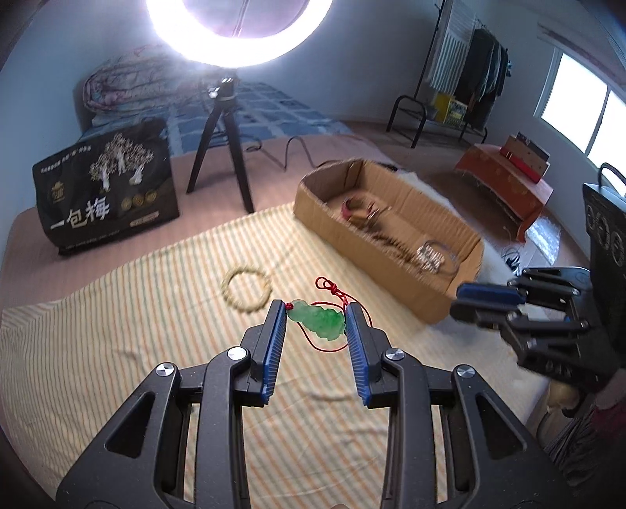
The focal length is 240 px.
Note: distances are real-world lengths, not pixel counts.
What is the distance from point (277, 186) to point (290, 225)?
0.109 m

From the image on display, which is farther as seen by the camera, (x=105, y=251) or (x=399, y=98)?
(x=399, y=98)

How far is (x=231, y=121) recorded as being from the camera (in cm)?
28.9

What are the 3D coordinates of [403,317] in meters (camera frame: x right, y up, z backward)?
(0.109, -0.085, -0.271)

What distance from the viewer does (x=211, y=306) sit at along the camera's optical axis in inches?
9.41

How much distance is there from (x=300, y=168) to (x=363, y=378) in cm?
45.2

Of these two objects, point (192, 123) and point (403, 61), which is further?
point (403, 61)

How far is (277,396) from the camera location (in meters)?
0.190

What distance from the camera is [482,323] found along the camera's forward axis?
0.418ft

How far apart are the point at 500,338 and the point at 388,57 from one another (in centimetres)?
217.3

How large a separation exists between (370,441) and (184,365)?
191 millimetres

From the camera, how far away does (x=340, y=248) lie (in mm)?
310

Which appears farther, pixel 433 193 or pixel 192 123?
pixel 192 123

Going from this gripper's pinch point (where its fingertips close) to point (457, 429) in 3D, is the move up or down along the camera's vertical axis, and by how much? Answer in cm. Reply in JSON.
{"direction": "down", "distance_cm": 1.9}

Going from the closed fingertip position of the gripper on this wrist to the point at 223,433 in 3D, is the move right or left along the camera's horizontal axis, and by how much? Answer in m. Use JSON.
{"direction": "left", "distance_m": 0.023}

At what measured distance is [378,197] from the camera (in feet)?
1.382

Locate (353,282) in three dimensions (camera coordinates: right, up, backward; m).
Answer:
(0.050, -0.043, -0.295)

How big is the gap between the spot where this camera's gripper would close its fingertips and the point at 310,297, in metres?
0.141

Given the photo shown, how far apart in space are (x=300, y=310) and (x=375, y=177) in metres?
0.348

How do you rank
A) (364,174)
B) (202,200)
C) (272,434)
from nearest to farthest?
(272,434), (202,200), (364,174)

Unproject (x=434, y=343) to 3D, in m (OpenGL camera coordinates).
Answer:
(0.147, -0.117, -0.251)

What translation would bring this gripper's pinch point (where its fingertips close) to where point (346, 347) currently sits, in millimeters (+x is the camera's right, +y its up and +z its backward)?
(35, -70, -105)

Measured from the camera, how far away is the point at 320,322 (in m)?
0.118

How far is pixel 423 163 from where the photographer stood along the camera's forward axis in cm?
151.4

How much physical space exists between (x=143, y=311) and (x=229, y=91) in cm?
29.4

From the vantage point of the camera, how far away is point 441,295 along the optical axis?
228 mm

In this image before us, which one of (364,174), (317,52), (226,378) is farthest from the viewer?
(317,52)
